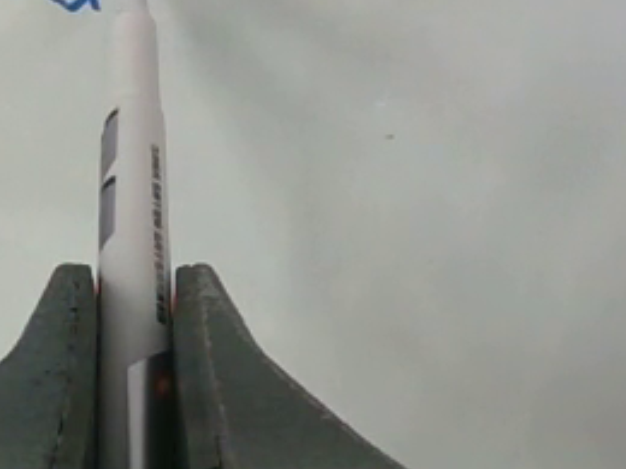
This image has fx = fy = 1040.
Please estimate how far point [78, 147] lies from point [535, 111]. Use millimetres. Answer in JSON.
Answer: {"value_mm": 100}
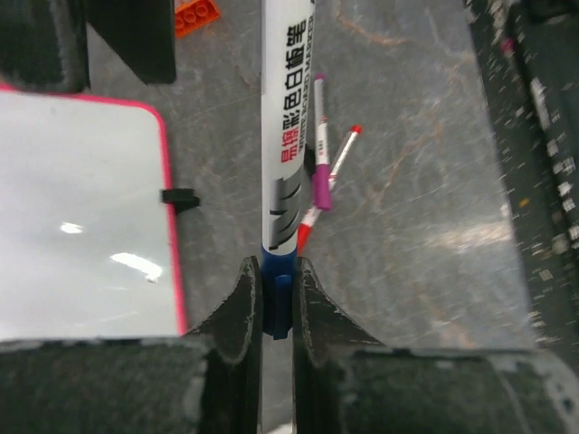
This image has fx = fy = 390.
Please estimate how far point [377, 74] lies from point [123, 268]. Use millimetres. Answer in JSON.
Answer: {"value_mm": 288}
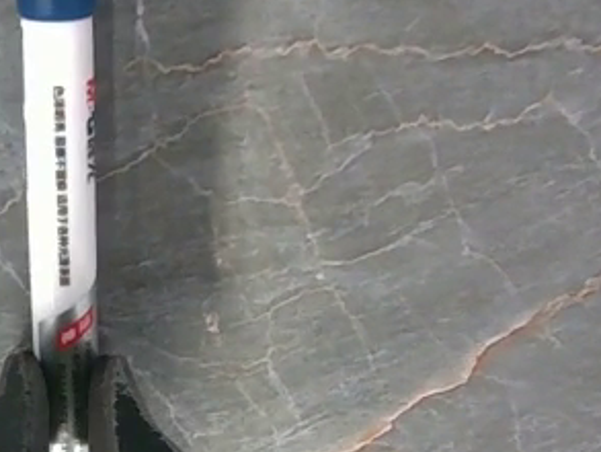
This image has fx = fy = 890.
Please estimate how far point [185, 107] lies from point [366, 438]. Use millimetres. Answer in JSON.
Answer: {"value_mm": 71}
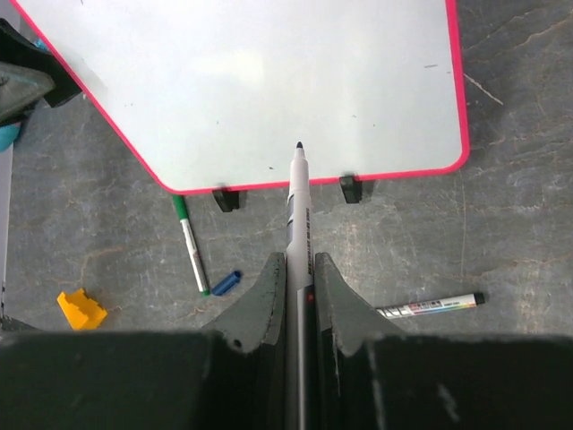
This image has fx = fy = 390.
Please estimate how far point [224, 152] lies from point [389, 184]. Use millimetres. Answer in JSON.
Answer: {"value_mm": 170}
